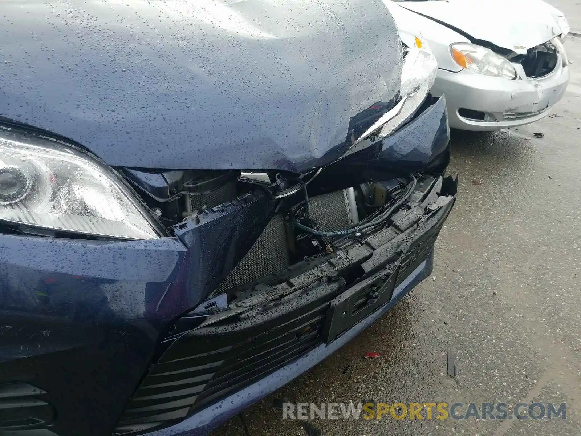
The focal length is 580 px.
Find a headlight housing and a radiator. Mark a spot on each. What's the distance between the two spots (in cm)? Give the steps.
Headlight housing: at (408, 92), depth ≈ 197.0 cm
Radiator: at (277, 244), depth ≈ 183.8 cm
Offset across the image ≈ 67.1 cm
Depth offset = 197.0 - 183.8 = 13.2 cm
Distance = √(offset across the image² + depth offset²) = √(67.1² + 13.2²) = 68.4 cm
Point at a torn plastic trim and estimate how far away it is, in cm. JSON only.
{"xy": [347, 255], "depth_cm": 167.9}
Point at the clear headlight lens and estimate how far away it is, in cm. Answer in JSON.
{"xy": [482, 60], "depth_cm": 317.7}
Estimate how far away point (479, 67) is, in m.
3.17
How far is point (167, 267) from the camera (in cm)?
134.4
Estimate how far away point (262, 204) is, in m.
1.50
